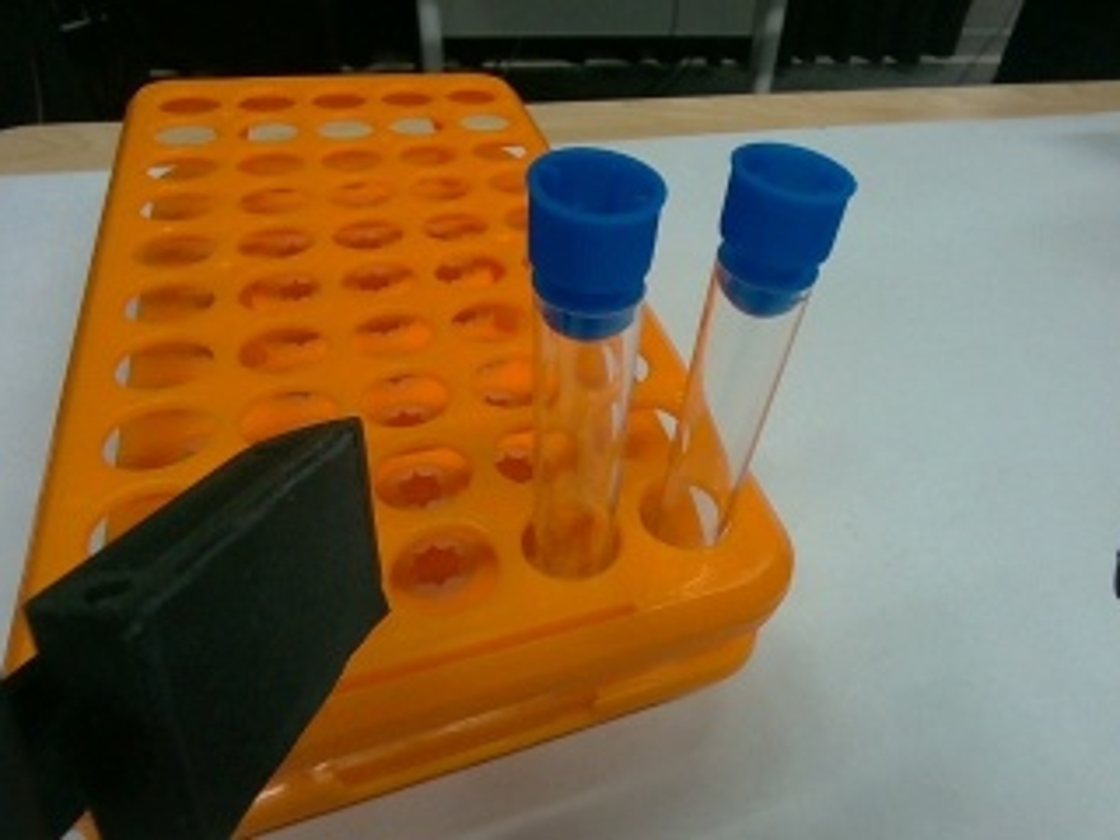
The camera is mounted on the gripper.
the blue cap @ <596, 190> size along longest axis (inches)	1
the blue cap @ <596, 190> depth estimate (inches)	4
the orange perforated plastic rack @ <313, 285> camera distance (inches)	7
